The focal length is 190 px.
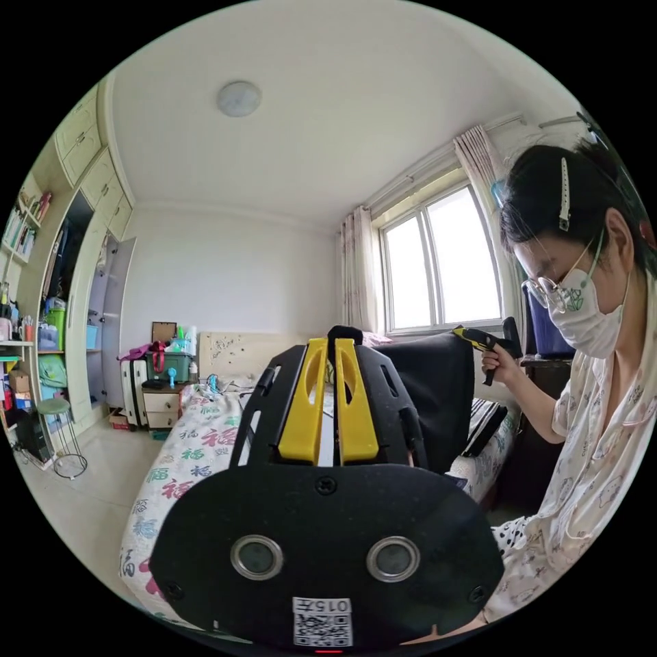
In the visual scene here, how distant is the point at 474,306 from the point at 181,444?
330.7 centimetres

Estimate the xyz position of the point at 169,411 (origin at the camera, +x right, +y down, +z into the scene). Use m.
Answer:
(-2.137, 1.012, 1.886)

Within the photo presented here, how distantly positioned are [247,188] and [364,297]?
116.54 inches

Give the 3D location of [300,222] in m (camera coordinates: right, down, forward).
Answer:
(-0.685, -2.531, 3.853)

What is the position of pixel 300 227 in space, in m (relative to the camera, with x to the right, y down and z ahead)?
(-0.683, -2.402, 3.884)

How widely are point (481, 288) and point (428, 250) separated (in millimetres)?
1092

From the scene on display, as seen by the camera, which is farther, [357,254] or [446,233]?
[357,254]

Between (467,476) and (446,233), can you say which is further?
(446,233)

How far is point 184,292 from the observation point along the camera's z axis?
108.46 inches

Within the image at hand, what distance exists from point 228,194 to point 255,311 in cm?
234.6

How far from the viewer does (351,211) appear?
142.20 inches

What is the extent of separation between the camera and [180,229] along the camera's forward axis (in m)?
2.649

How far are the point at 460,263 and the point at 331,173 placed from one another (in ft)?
8.288

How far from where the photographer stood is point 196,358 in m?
2.783

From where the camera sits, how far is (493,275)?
71.93 inches

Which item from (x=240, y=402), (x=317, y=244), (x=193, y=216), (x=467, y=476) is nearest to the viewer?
(x=467, y=476)

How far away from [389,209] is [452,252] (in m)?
1.476

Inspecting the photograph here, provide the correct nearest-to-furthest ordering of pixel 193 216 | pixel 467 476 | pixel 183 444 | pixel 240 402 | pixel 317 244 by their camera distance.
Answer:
pixel 467 476 → pixel 183 444 → pixel 240 402 → pixel 193 216 → pixel 317 244

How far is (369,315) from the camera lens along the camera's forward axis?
127.45 inches

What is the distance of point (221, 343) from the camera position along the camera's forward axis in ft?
9.928

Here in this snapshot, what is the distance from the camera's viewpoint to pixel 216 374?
113.88 inches

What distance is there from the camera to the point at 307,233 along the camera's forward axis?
3970mm
